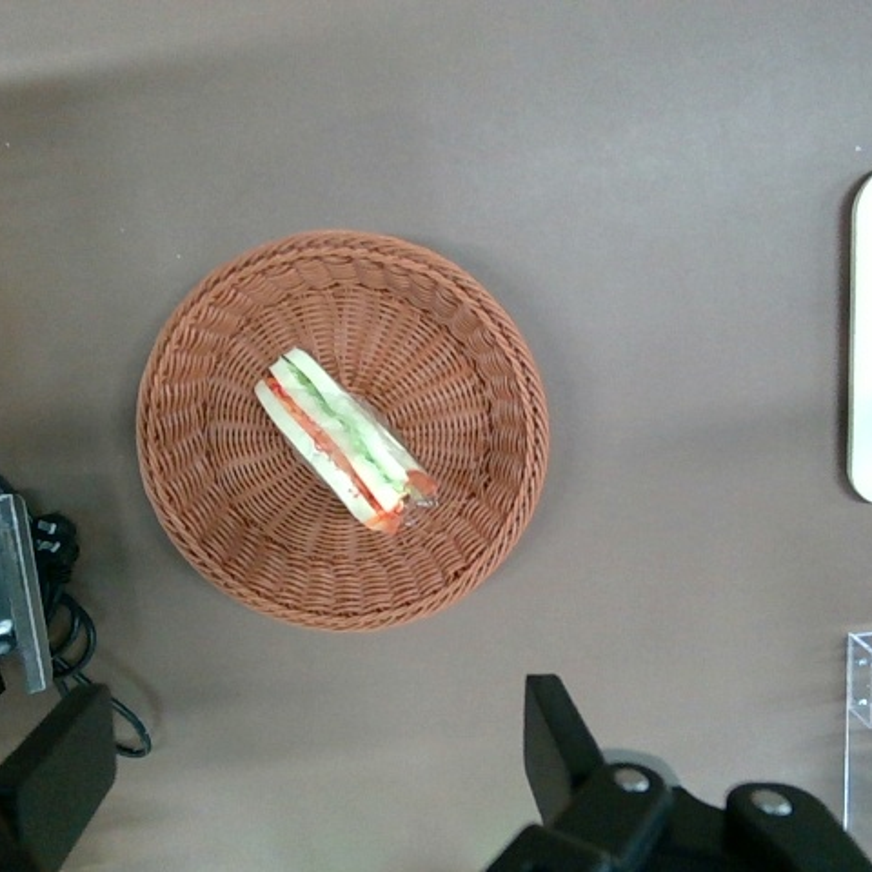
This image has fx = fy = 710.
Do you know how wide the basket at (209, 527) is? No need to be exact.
29 cm
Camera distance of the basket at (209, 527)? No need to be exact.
54 cm
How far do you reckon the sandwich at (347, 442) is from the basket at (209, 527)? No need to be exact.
15 cm
